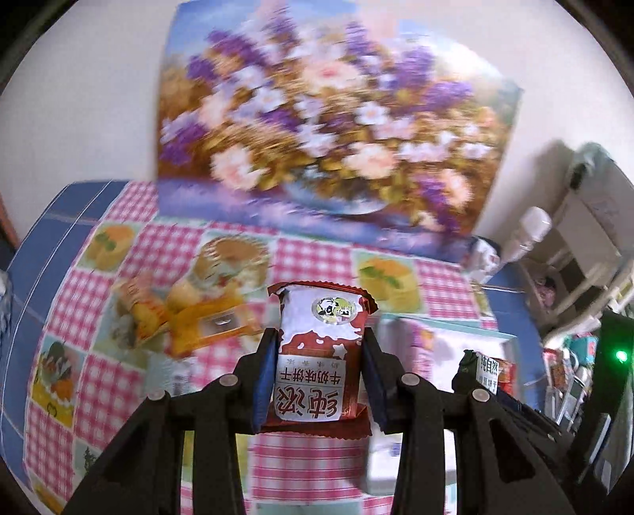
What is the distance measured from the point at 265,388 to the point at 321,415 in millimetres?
31

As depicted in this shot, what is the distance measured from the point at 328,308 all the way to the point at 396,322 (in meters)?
0.225

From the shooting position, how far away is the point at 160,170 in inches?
12.59

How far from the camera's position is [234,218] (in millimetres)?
380

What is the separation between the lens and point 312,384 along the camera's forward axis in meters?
0.099

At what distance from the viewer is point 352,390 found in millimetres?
101

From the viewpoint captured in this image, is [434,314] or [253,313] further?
[434,314]

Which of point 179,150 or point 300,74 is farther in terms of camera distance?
point 179,150

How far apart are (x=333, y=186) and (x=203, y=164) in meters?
0.207

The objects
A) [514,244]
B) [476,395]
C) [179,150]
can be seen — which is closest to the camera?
[476,395]

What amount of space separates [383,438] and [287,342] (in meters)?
0.203

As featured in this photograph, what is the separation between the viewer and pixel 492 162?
308 millimetres

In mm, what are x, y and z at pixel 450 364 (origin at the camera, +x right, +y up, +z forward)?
(198, -136, 299)

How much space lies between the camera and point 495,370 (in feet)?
0.525

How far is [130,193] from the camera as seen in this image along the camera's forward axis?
0.390 m

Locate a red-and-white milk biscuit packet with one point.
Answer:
(317, 357)

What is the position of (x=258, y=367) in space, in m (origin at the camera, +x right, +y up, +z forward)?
(-0.022, -0.036, 0.085)

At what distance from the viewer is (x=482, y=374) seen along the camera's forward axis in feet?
0.501
